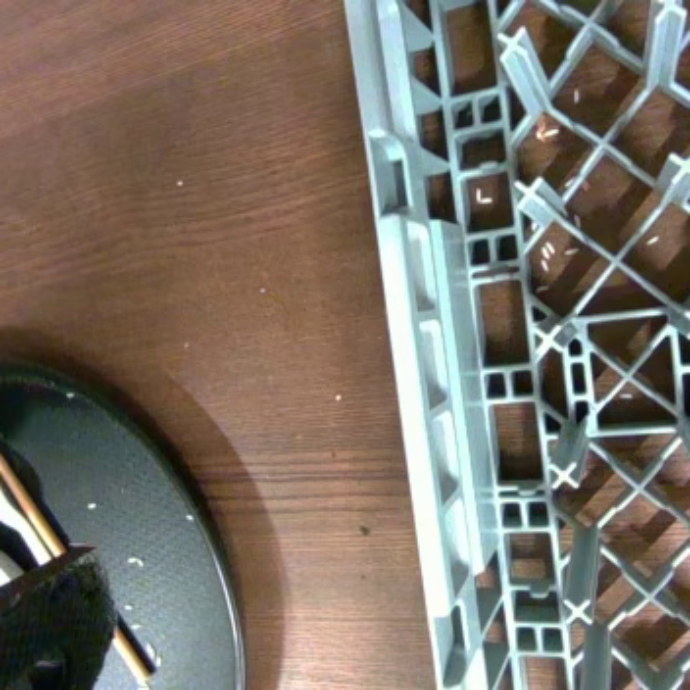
Looking down the gripper's axis, the fingertips are behind the wooden chopstick by twenty-eight centimetres.
I need to move sideways to line up with the wooden chopstick, and the move is twenty-six centimetres left.
